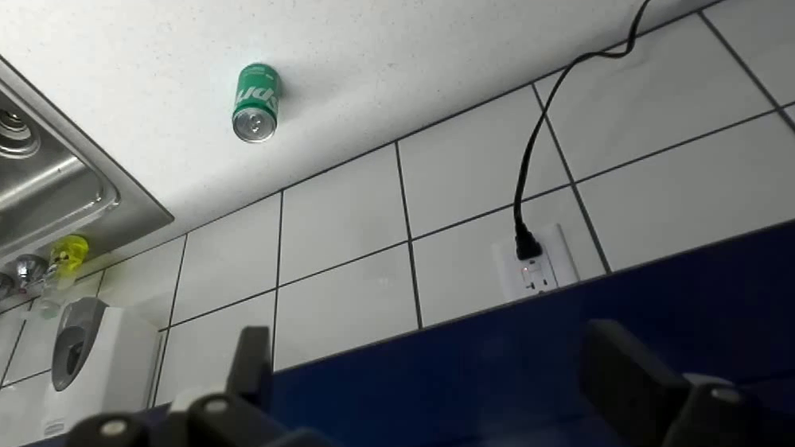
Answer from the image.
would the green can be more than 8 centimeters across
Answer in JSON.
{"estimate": false}
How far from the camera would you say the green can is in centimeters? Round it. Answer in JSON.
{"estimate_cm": 72}
